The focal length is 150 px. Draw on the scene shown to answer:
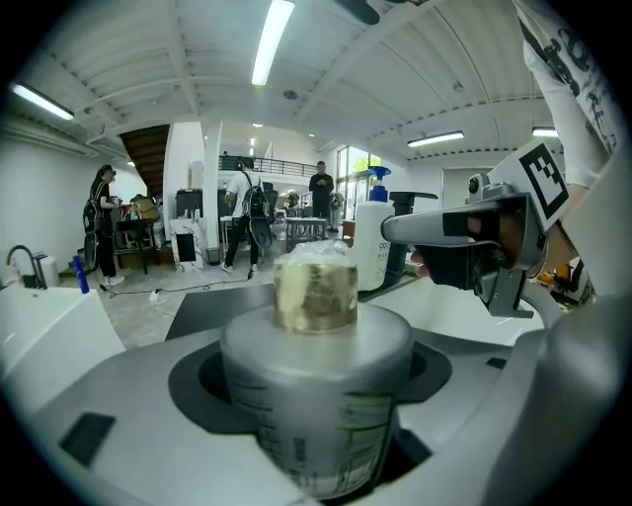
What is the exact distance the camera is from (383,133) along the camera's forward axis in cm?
300.4

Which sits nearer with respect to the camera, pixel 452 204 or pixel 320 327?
pixel 320 327

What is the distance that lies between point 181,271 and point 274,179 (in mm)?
8033

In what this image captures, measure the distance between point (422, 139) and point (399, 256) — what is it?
386.0 centimetres

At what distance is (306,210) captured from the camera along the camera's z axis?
371.1cm

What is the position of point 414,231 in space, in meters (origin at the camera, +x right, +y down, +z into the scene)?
(0.104, -0.021, 0.141)

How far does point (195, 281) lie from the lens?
74.60 inches

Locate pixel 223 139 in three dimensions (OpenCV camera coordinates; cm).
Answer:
(-450.4, -544.4, 556.5)

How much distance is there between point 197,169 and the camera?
3081 mm

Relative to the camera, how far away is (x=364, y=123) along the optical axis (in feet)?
8.881

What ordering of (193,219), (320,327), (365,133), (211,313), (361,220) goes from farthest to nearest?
(365,133)
(193,219)
(361,220)
(211,313)
(320,327)

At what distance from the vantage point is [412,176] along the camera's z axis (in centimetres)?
453.6

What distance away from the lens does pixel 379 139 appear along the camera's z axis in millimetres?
3166

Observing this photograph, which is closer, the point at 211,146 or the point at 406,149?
the point at 211,146

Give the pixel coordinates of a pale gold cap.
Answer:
[316,295]

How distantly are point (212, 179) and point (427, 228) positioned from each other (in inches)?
126.91

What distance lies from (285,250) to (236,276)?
1.481m

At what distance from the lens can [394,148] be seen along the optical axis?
379.4 cm
